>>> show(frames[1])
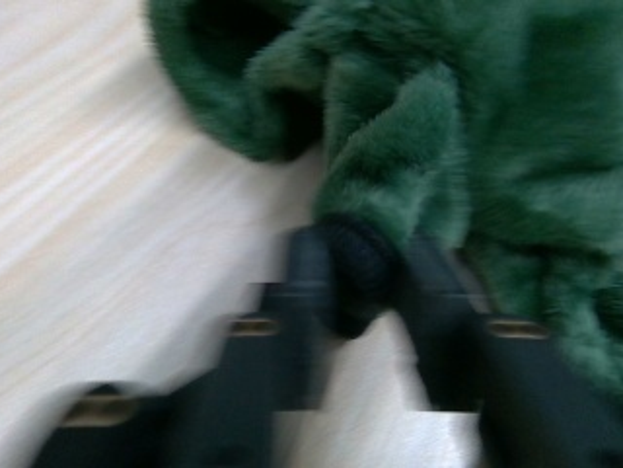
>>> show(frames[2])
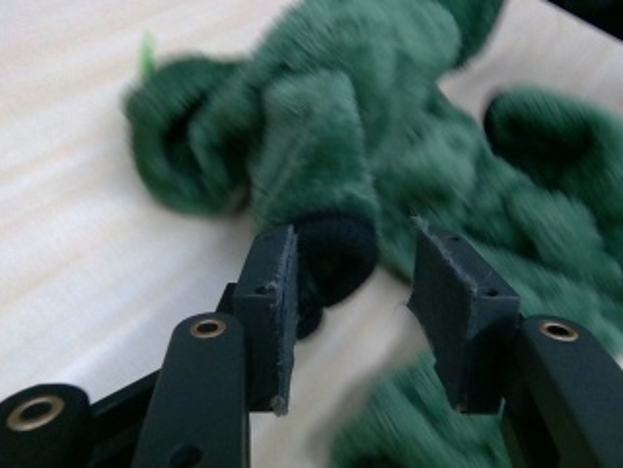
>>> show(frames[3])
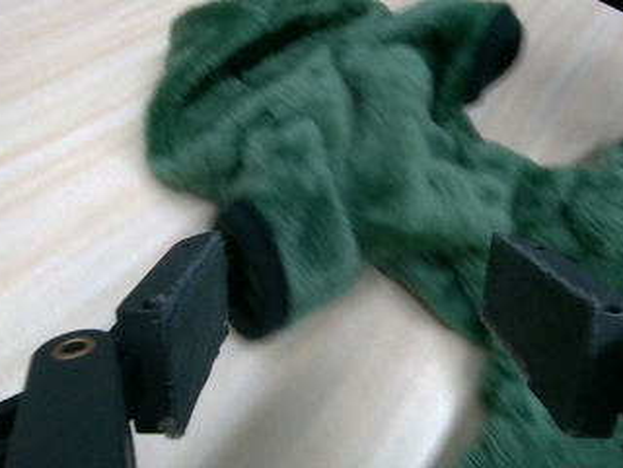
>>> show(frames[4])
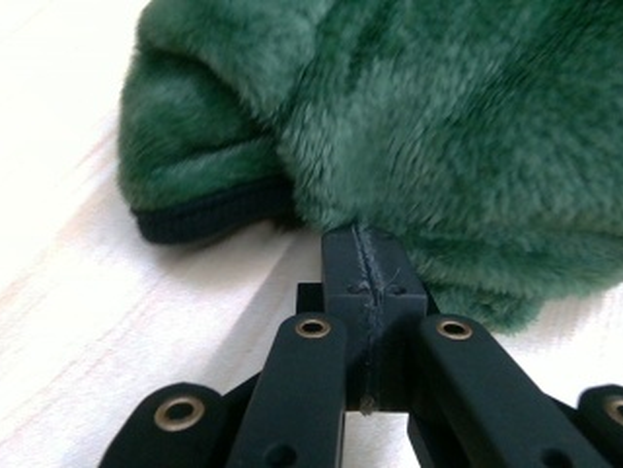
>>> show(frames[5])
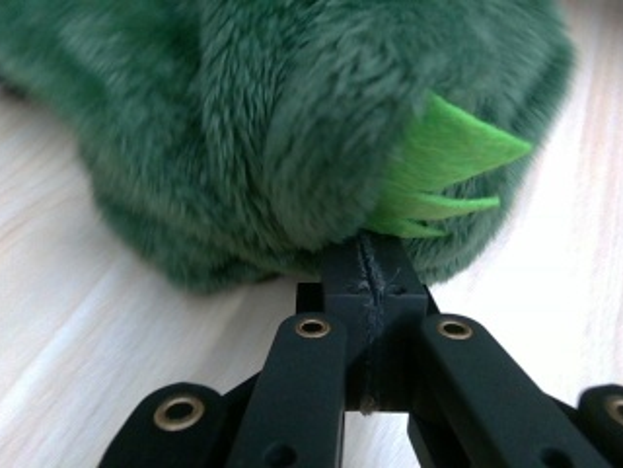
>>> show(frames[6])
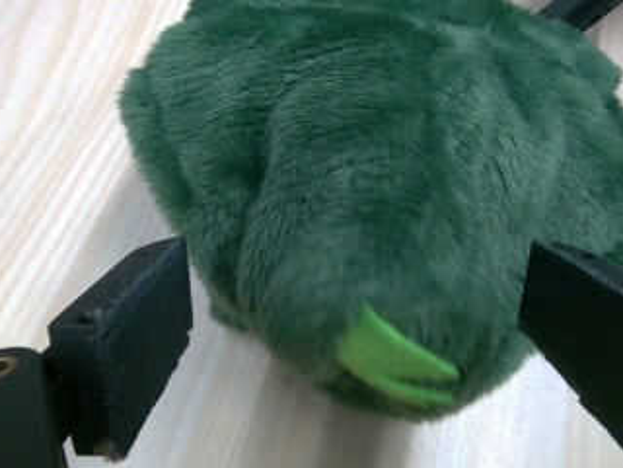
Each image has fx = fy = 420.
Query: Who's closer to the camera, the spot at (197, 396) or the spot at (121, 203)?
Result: The spot at (197, 396).
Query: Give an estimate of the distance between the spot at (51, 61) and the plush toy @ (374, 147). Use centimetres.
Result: Roughly 17.5 centimeters.
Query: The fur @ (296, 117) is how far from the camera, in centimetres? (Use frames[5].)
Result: Roughly 8.5 centimeters.
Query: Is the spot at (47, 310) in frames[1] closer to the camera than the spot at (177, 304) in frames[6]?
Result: No.
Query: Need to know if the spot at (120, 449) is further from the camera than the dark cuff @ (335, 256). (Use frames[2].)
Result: No.
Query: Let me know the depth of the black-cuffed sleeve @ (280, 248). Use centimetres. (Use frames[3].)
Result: Roughly 14.6 centimeters.
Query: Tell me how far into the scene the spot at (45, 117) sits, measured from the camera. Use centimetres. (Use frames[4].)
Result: Roughly 12.7 centimeters.
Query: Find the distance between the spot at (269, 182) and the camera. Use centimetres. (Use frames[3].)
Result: Roughly 15.3 centimeters.
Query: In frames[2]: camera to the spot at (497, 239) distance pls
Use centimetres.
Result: Roughly 17.2 centimeters.
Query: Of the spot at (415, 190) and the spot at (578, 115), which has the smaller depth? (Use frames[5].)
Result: The spot at (415, 190).
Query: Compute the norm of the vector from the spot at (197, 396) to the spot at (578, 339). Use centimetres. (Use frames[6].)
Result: Roughly 11.5 centimeters.
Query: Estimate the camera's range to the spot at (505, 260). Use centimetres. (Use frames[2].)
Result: Roughly 17.0 centimeters.
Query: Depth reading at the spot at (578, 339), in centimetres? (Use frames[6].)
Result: Roughly 7.8 centimeters.
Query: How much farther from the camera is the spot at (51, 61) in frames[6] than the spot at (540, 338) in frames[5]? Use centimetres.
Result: 6.9 centimeters.
